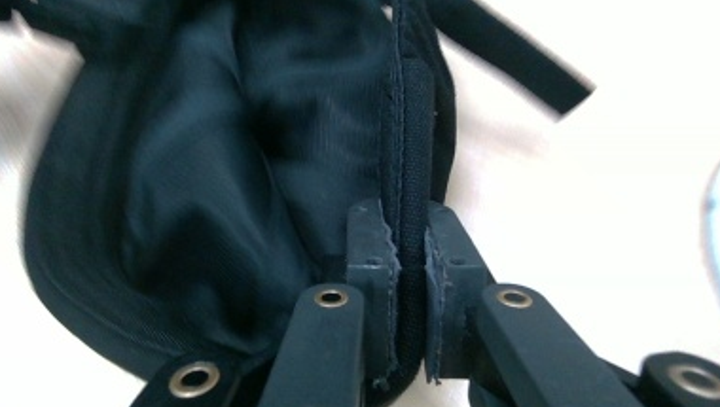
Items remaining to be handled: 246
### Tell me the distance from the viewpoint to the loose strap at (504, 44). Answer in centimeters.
14.0

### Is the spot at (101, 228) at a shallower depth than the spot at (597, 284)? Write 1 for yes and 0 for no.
0

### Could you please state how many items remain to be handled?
There are 246 items remaining to be handled.

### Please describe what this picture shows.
The picture shows a close view of a robotic gripper pinching the edge of a dark fabric item that rests on a pale surface.

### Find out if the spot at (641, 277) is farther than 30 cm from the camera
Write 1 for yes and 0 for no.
0

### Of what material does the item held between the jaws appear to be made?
It appears to be made of woven fabric.

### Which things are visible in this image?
A dark fabric item, a dark strap, a pale surface and the jaws of a gripper are visible.

